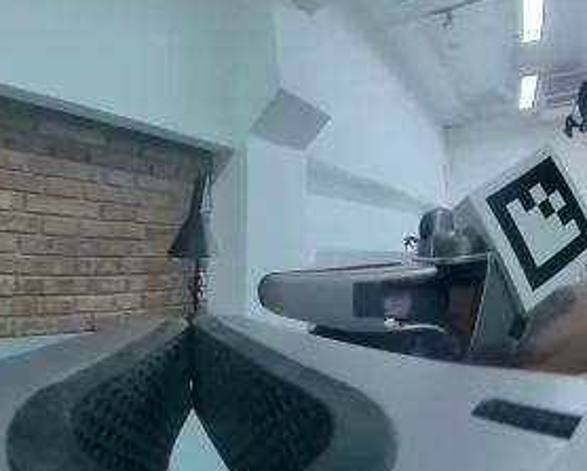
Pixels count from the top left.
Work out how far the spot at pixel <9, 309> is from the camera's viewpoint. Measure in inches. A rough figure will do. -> 25 in.
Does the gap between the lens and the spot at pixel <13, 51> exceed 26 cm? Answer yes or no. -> Yes.
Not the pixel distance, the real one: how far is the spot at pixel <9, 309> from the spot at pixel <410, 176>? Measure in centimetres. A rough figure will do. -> 327 cm.
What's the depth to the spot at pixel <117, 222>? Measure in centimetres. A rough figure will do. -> 91 cm.
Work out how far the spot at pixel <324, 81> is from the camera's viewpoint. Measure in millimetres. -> 1338 mm.
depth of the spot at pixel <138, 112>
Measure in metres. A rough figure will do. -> 0.81 m.
